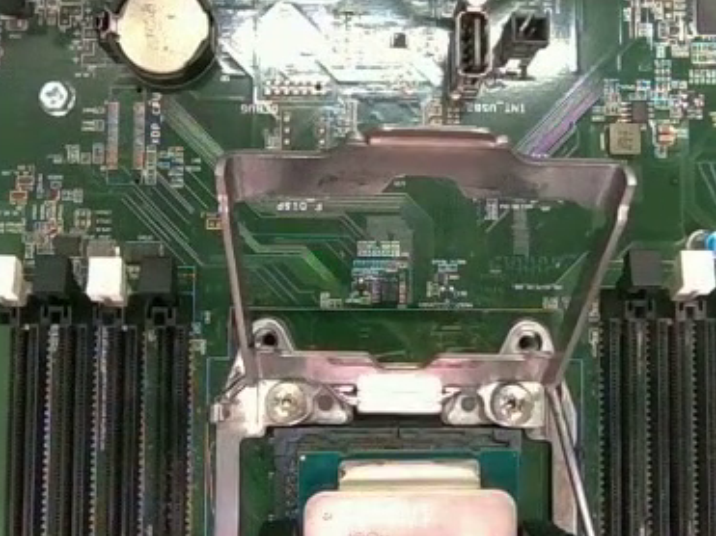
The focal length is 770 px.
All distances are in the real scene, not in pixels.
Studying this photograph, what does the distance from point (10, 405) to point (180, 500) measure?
41mm

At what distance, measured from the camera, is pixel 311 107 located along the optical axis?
167 mm

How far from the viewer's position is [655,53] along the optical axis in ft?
0.552

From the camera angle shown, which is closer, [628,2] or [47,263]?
[47,263]

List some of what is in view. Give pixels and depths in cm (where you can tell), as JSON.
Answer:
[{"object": "coin battery", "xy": [161, 29], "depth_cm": 16.2}, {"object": "cpu cover", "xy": [417, 155]}]

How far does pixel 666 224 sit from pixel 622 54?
1.53 inches

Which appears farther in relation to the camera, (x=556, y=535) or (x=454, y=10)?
(x=454, y=10)

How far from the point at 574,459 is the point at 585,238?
0.047 metres

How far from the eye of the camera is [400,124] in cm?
16.7

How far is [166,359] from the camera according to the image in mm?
162

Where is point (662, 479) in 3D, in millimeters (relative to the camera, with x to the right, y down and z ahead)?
(64, 45, 161)

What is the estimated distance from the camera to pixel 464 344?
16.4 cm

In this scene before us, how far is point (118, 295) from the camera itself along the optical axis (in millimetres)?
147

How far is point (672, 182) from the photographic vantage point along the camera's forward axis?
0.546ft

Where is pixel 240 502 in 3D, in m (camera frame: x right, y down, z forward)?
(-0.025, 0.049, 0.160)

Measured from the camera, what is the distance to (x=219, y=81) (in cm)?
16.7

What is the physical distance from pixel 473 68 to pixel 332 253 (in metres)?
0.049
